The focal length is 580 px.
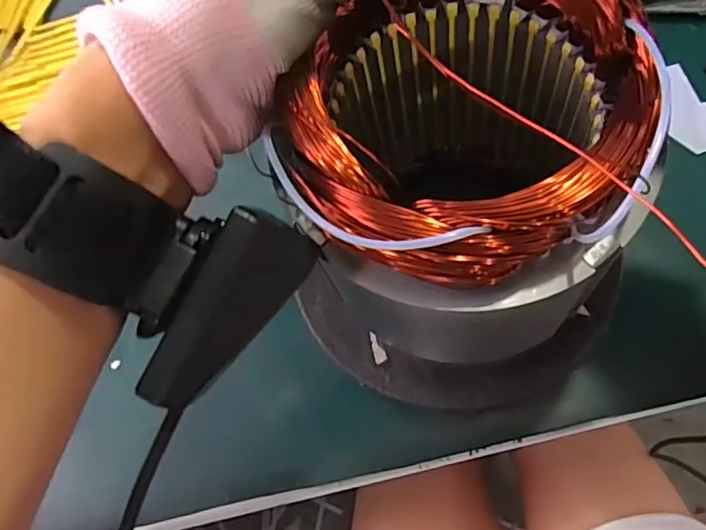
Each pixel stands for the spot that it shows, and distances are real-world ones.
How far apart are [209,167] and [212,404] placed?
0.623ft

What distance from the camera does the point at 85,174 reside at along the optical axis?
0.17 m

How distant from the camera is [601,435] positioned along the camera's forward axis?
0.48 metres

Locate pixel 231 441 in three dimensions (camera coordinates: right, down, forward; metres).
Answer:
(-0.067, 0.100, 0.347)

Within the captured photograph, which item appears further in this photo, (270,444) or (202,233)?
(270,444)

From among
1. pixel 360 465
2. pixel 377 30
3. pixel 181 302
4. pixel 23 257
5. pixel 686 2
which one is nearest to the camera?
pixel 23 257

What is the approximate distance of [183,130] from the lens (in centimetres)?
18.3

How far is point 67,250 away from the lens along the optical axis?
0.565 feet

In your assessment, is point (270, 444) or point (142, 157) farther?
point (270, 444)

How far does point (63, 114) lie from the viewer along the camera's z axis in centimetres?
17.2

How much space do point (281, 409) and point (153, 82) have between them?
0.23 m

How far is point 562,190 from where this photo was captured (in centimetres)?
17.8

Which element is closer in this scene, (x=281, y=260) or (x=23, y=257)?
(x=23, y=257)

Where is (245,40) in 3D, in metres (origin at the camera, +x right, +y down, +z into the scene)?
(-0.031, -0.067, 0.180)

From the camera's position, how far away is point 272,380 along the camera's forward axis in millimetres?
356

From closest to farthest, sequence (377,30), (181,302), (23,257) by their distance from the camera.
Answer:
(23,257) → (181,302) → (377,30)

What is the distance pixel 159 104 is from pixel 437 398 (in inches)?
8.37

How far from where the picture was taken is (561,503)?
490mm

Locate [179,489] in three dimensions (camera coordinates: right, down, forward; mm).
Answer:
(-92, 122, 337)

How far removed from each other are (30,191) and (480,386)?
0.765 feet

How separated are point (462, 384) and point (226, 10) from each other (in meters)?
0.22

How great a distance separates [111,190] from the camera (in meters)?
0.18

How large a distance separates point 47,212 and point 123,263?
0.081ft
